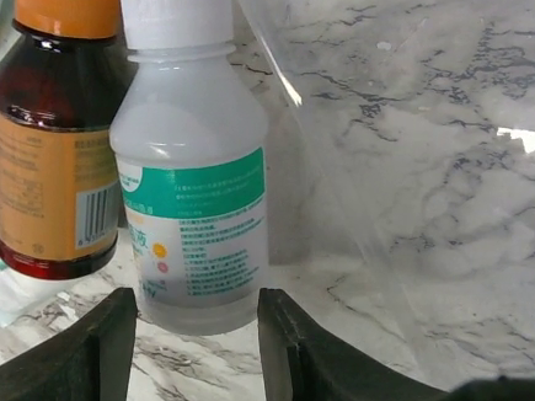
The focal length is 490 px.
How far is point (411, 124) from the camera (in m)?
0.139
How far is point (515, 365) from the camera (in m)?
0.161
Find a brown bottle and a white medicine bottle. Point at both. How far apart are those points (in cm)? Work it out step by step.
Brown bottle: at (57, 92), depth: about 13.7 cm
White medicine bottle: at (190, 127), depth: about 12.2 cm
Offset in the image plane: about 4.1 cm
Depth offset = 13.7 - 12.2 = 1.5 cm
Distance = sqrt(offset in the image plane^2 + depth offset^2) = sqrt(4.1^2 + 1.5^2) = 4.4 cm
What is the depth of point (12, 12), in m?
0.174
